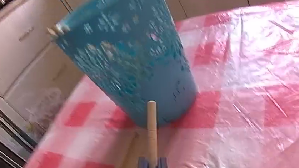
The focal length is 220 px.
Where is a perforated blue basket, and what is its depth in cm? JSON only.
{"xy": [128, 57], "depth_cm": 19.7}
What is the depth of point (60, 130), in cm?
37.8
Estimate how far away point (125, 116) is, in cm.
31.9
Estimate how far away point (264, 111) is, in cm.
20.9
